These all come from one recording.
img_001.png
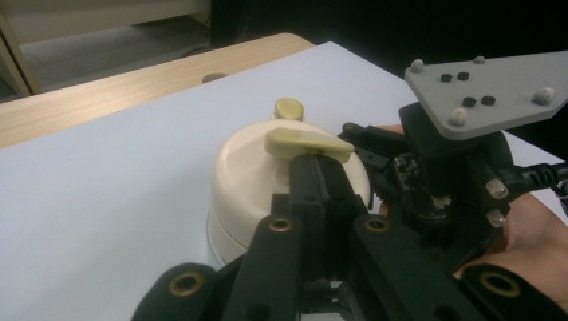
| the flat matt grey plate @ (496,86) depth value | 0.116 meters |
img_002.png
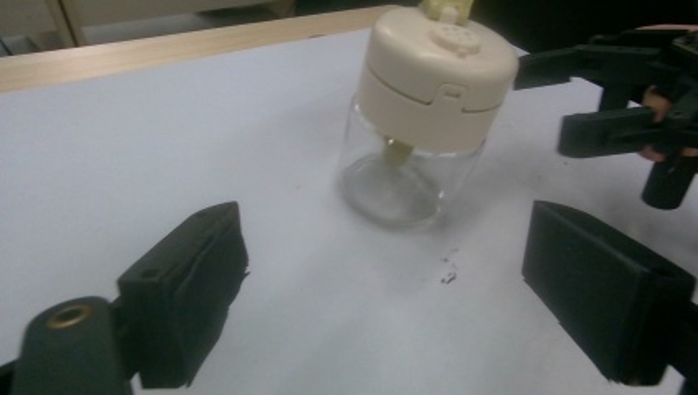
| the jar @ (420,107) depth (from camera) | 0.173 meters |
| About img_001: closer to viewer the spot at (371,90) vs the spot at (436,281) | the spot at (436,281) |
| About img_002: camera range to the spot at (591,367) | 0.194 meters |
